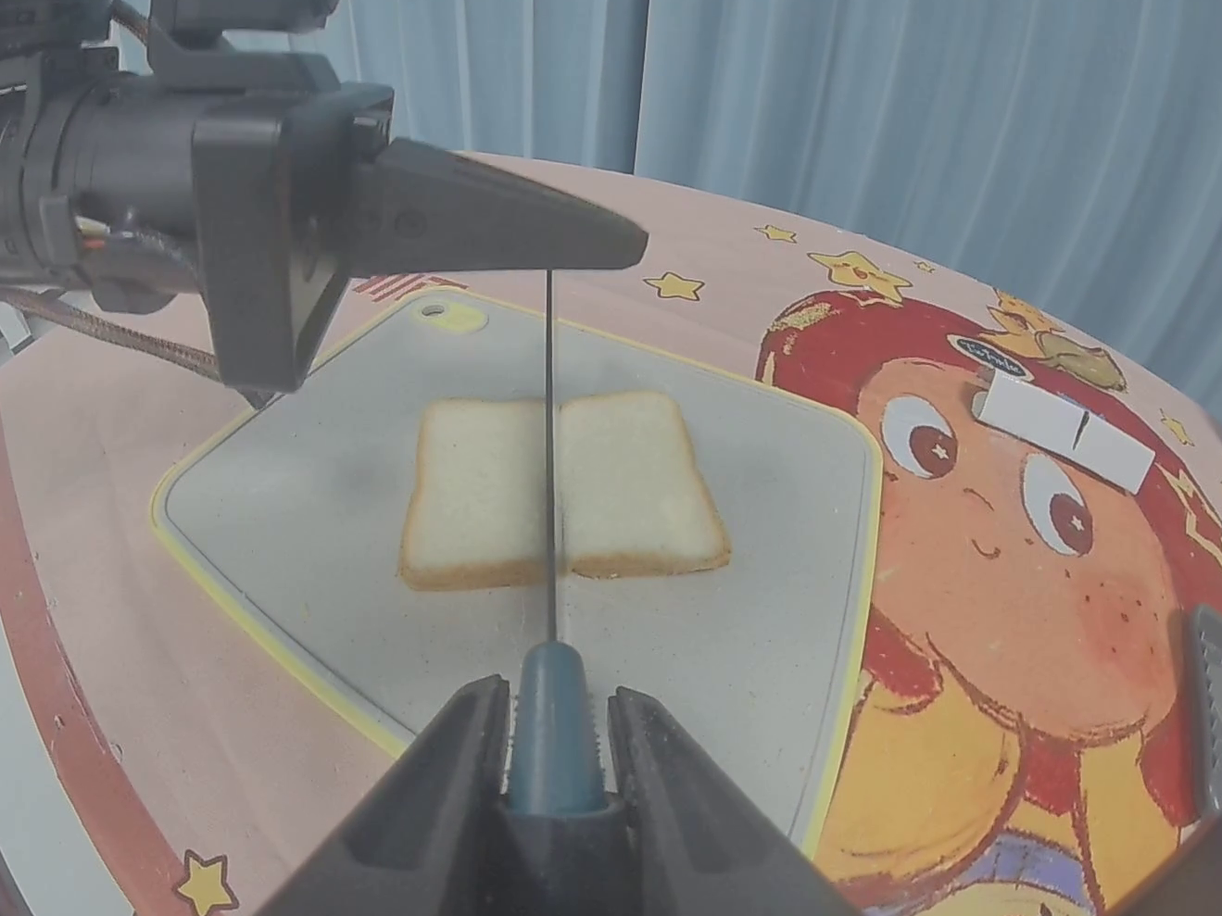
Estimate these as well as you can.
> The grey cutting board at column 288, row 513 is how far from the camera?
approximately 16.2 centimeters
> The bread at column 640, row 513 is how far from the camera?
approximately 15.3 centimeters
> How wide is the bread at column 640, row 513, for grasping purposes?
approximately 5.0 centimeters
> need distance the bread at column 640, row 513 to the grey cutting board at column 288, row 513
approximately 12.6 centimeters
